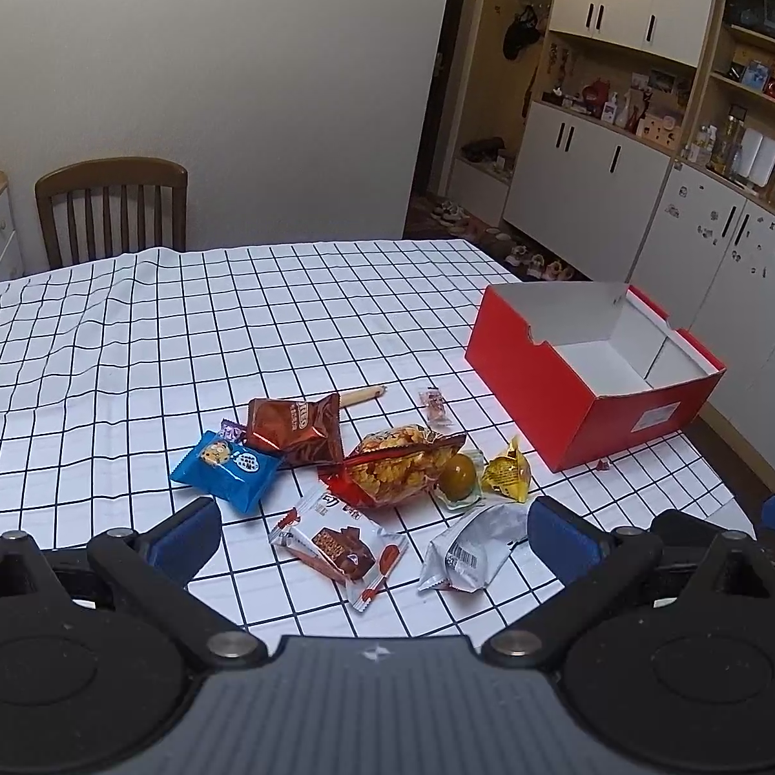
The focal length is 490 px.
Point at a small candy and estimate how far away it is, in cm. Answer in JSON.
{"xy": [436, 405], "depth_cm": 50.6}
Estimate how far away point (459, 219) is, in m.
2.883
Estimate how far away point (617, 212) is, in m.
1.992
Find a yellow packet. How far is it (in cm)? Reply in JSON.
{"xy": [507, 473], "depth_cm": 41.5}
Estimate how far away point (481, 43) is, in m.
2.485
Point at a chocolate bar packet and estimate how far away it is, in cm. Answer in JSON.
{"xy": [340, 547], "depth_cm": 34.4}
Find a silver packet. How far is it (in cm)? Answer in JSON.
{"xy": [471, 548], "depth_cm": 36.7}
